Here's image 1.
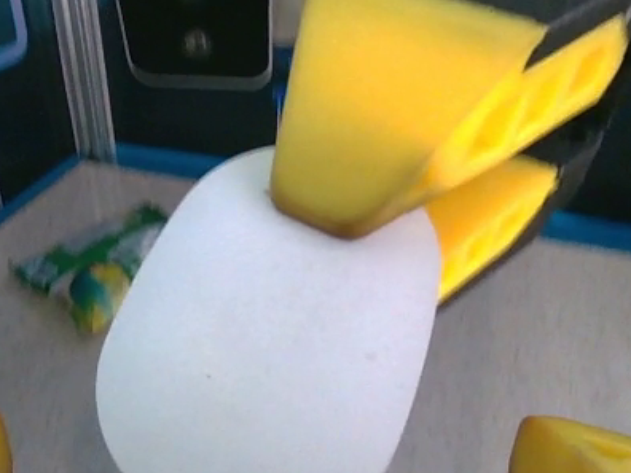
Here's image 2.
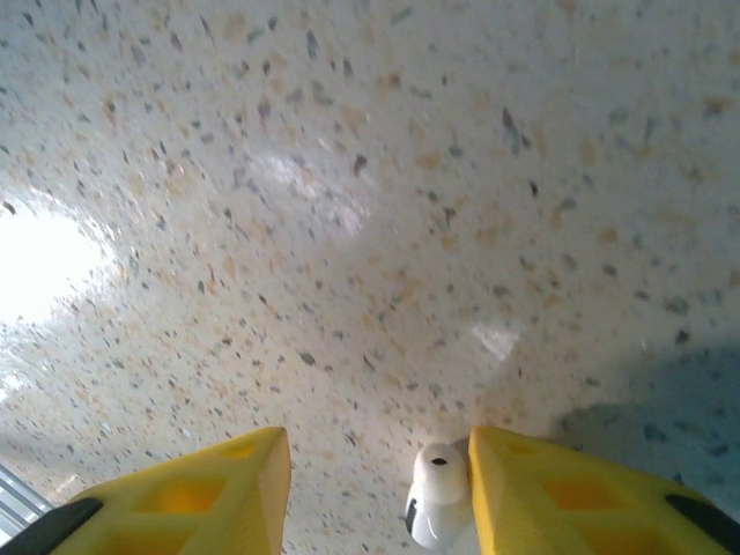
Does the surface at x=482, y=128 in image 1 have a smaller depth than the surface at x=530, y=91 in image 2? Nope.
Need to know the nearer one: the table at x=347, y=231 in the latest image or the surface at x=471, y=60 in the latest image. surface at x=471, y=60 in the latest image
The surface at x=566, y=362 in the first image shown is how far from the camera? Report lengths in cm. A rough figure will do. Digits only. 50
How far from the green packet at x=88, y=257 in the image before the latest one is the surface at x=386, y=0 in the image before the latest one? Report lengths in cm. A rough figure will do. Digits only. 50
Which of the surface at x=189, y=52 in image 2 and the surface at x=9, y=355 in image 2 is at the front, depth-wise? surface at x=189, y=52 in image 2
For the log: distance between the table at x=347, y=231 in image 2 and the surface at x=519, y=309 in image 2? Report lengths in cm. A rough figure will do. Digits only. 3
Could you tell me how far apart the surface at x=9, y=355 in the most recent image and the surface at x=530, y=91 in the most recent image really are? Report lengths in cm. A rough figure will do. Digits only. 19
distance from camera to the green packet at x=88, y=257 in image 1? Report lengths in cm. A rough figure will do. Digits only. 54
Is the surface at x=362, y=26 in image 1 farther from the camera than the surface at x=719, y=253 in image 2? Yep.
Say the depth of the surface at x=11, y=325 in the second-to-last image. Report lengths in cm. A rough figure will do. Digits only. 50
